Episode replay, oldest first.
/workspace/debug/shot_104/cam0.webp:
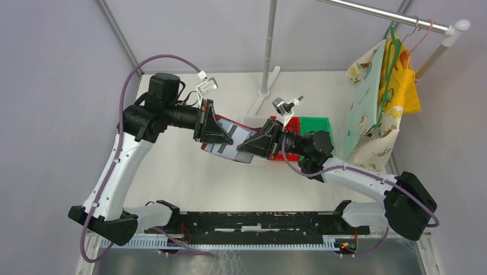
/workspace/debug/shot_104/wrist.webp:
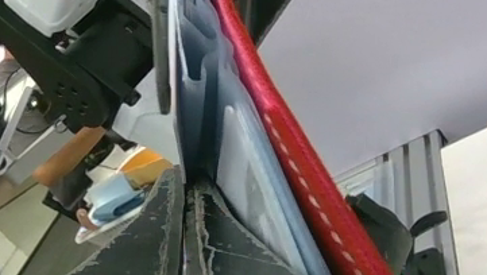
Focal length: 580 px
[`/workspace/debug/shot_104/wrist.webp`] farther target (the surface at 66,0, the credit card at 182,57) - the surface at 66,0
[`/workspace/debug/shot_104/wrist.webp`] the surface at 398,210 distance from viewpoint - 70 centimetres
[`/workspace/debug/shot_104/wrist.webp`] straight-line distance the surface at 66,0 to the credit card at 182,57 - 31 centimetres
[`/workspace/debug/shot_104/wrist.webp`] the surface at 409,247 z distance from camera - 48 centimetres
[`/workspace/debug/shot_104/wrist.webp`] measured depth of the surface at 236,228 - 10 centimetres
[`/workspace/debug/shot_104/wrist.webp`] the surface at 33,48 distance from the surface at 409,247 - 34 centimetres
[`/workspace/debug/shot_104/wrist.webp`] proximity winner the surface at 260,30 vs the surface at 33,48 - the surface at 260,30
